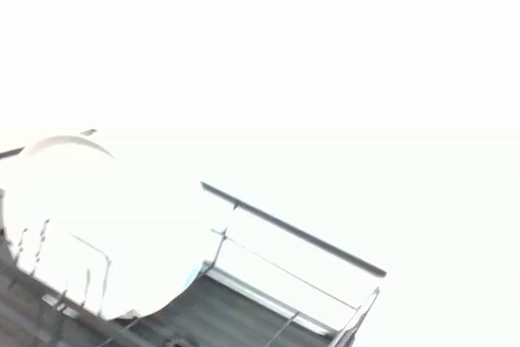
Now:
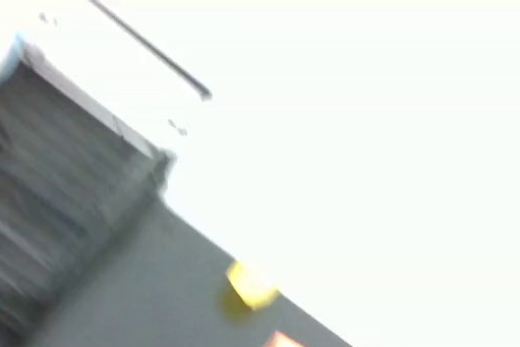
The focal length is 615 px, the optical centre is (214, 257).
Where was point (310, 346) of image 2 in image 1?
out of view
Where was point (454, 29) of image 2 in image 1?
out of view
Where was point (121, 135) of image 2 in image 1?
[299, 324]
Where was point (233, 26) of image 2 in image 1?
[397, 207]
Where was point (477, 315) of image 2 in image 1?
out of view
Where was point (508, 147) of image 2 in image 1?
out of view
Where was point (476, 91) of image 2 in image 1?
out of view
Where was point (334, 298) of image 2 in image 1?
out of view
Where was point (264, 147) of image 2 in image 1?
[452, 317]
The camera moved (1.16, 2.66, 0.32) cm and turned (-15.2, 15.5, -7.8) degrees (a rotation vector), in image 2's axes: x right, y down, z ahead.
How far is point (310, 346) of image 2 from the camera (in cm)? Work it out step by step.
Same point in image 1: out of view, so can't triangulate
Estimated depth ≈ 68.7 cm
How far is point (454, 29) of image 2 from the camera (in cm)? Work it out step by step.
Same point in image 1: out of view, so can't triangulate
Estimated depth ≈ 54.9 cm
